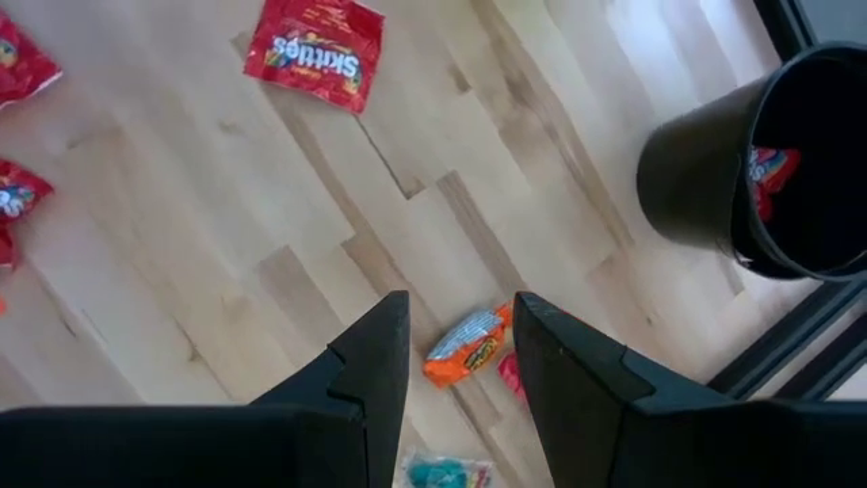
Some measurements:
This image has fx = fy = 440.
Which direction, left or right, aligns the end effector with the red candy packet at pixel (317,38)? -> left
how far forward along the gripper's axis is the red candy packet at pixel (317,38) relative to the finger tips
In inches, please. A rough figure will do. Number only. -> 9
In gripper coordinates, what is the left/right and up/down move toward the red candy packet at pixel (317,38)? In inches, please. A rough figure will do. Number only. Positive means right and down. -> -3, -3
